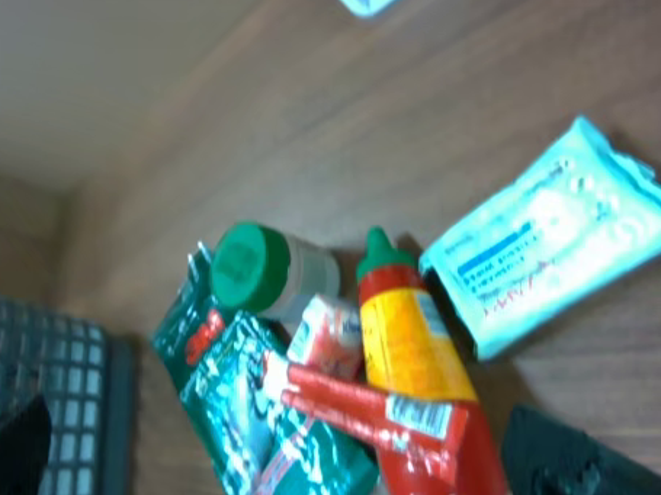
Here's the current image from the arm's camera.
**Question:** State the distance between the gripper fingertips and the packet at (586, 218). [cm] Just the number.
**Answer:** 21.2

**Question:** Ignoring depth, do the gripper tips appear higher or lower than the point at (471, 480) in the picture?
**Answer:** higher

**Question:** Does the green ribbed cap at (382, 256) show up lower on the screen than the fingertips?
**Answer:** no

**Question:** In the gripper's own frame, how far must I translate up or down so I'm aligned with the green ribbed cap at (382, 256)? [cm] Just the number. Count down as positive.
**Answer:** 5.8

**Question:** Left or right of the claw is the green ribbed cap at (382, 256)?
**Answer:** right

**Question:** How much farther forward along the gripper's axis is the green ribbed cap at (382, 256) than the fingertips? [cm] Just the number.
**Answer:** 20.6

